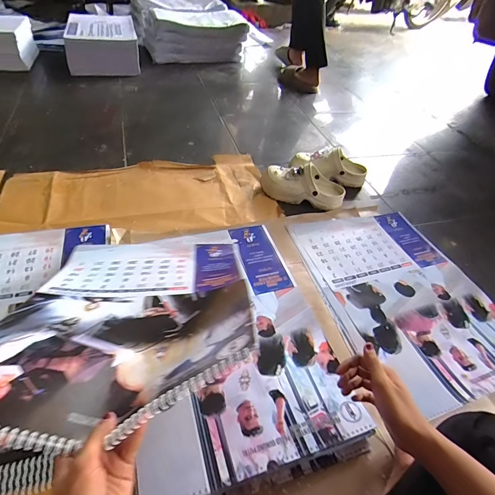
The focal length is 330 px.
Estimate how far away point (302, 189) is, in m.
0.967
